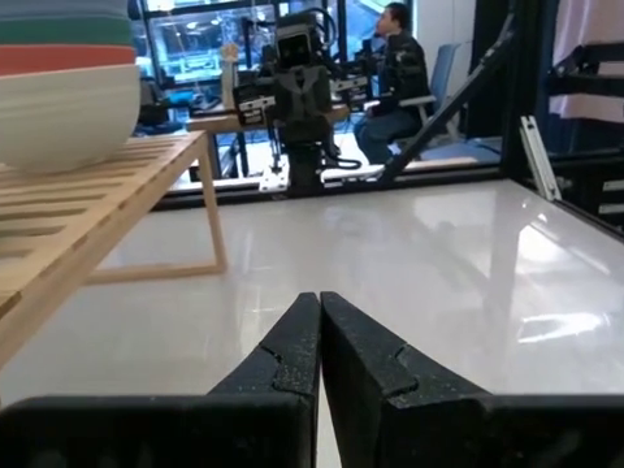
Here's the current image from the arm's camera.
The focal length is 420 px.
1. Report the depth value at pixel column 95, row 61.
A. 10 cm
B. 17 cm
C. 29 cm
C. 29 cm
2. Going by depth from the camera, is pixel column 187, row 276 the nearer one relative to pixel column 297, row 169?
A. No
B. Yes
B. Yes
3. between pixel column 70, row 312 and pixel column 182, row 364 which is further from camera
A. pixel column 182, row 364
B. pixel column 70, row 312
B. pixel column 70, row 312
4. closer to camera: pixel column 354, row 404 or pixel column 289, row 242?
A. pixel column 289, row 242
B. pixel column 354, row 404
B. pixel column 354, row 404
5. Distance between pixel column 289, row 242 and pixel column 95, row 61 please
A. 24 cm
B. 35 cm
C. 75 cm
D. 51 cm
B. 35 cm
